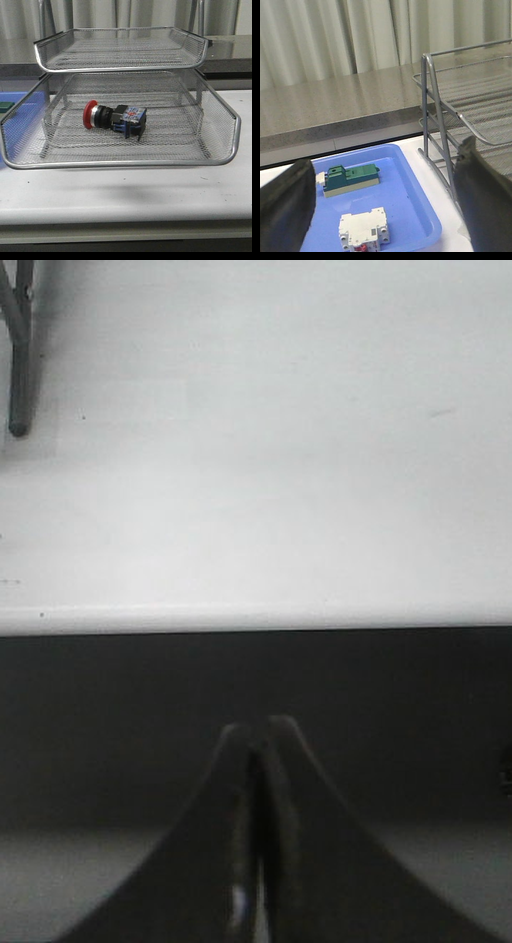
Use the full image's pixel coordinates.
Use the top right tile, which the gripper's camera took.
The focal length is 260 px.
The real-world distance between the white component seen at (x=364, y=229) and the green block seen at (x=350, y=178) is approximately 15 cm.
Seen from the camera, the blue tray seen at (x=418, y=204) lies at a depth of 46 cm.
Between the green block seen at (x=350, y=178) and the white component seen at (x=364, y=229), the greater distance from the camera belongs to the green block.
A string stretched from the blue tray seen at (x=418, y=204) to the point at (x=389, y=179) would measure 12 cm.
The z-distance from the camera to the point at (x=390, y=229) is 44 cm.
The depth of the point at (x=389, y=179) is 57 cm.
